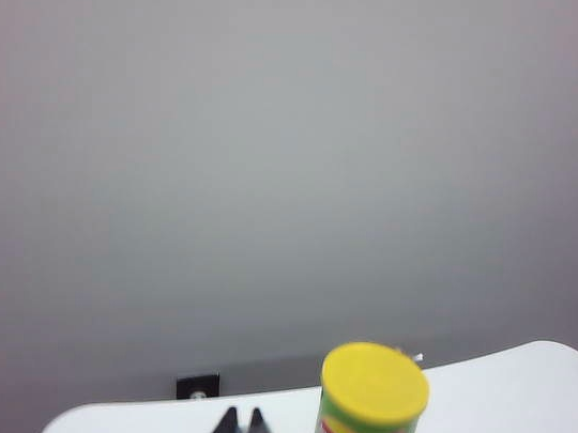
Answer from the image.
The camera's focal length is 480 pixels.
The additional distance from the camera to pixel (x=69, y=348), beyond pixel (x=201, y=424), is 34 centimetres.
The estimated depth of pixel (x=511, y=134) from the camera is 92 centimetres.
The Euclidean distance from pixel (x=69, y=348) to pixel (x=274, y=281) measures 39 centimetres.
Pixel (x=197, y=50) and pixel (x=37, y=308) differ in depth, and the closer of them is pixel (x=197, y=50).
